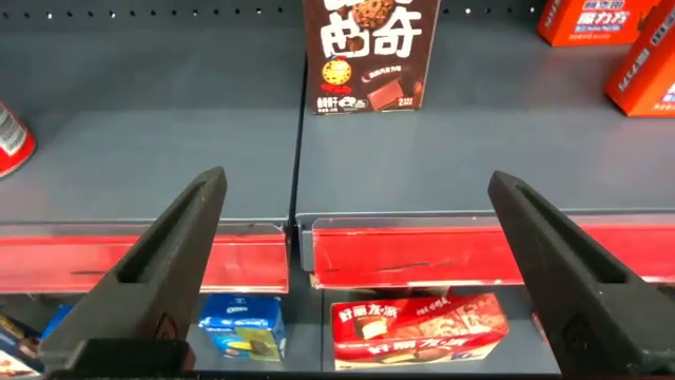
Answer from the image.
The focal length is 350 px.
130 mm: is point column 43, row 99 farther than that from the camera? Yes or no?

yes

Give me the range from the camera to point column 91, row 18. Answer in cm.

It's 40.3 cm away.

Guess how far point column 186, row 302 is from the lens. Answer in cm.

It's 8.8 cm away.

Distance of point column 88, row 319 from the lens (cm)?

6.6 cm or so.

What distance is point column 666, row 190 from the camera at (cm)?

I'd estimate 22.4 cm.

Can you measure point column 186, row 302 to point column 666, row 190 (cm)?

Somewhere around 29.1 cm.

